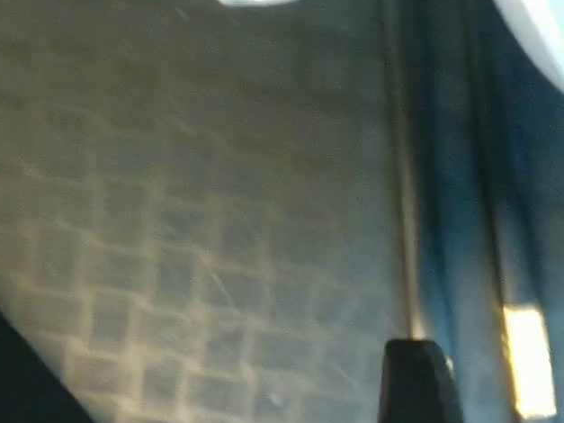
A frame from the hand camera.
How far does the spot at pixel x=15, y=27 sit from the spot at pixel x=326, y=23 in mm? Tell me briefly.
roughly 53 mm
Where along the depth axis is the spot at pixel x=326, y=23, counting from the camera in mm? Tell me briefly.
I'd say 136 mm.
Is the spot at pixel x=373, y=344 out past 80 mm from the camera? Return a boolean.
true
Depth estimate for the spot at pixel x=255, y=187, please. Answer in mm. Tell me briefly.
Its depth is about 144 mm.
How far into the scene is the spot at pixel x=107, y=200, counting from the camera in mm? Tell me briefly.
It's about 146 mm away.
Estimate how far from the lens the spot at pixel x=457, y=280 is. Answer in mm. Tell me briefly.
It's roughly 146 mm from the lens.
What's the spatial distance between the spot at pixel x=255, y=187 and the spot at pixel x=107, y=200 in mm? Tell me briefly.
Roughly 27 mm.
